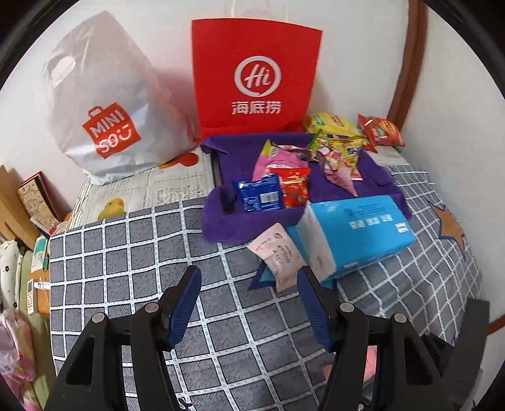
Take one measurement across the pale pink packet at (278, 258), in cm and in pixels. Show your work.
Actual size ≈ 4.2 cm
Opposite edges: (267, 266), (296, 246)
Apparent size = √((296 − 267)² + (266 − 246)²) = 35 px
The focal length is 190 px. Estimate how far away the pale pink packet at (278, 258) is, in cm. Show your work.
Distance = focal length × actual size / apparent size = 190 × 4.2 / 35 = 22.8 cm
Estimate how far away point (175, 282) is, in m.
0.207
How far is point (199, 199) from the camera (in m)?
0.282
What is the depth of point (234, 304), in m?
0.200
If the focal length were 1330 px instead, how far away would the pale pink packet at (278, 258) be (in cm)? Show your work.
Distance = focal length × actual size / apparent size = 1330 × 4.2 / 35 = 159.6 cm
